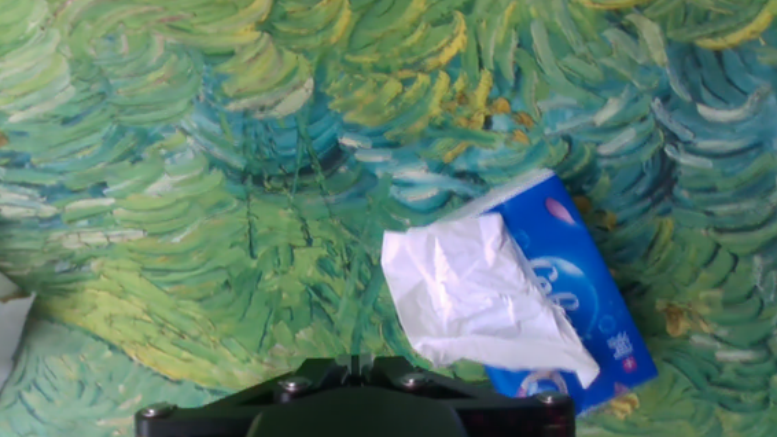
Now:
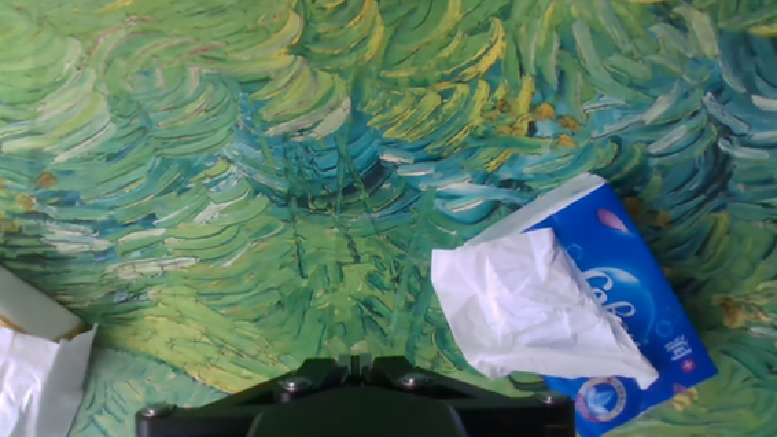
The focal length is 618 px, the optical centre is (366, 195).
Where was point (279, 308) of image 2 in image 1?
[225, 288]
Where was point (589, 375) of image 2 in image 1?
[531, 367]
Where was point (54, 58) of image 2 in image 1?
[18, 16]
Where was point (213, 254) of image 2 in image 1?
[162, 229]
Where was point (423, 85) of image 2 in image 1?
[385, 72]
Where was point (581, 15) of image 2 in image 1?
[539, 16]
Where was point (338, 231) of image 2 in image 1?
[292, 212]
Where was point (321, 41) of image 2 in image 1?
[288, 20]
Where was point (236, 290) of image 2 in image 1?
[183, 267]
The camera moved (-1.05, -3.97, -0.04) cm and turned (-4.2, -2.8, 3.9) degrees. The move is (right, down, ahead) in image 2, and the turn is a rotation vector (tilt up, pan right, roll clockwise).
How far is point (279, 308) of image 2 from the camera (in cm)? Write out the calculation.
In image 1: (225, 288)
Lens distortion: small
With the camera's turn undone = (225, 288) rotated by (4.2, 2.8, -3.9) degrees = (262, 250)
Disparity in y = 250 - 308 = -58 px
Pixels from centre = 250 - 195 = 55 px
Depth = (focal length × move down - pixels from centre × move ahead) / disparity = (618 × (-3.97) - 55 × (-0.04)) / (-58) = (-2453.46 - (-2.2)) / (-58) = -2451.26 / (-58) = 42.3 cm
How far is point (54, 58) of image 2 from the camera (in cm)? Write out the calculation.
In image 1: (18, 16)
Lens distortion: small
With the camera's turn undone = (18, 16) rotated by (4.2, 2.8, -3.9) degrees = (37, -5)
Disparity in y = -5 - 58 = -63 px
Pixels from centre = -5 - 195 = -200 px
Depth = (focal length × move down - pixels from centre × move ahead) / disparity = (618 × (-3.97) - (-200) × (-0.04)) / (-63) = (-2453.46 - 8) / (-63) = -2461.46 / (-63) = 39.1 cm
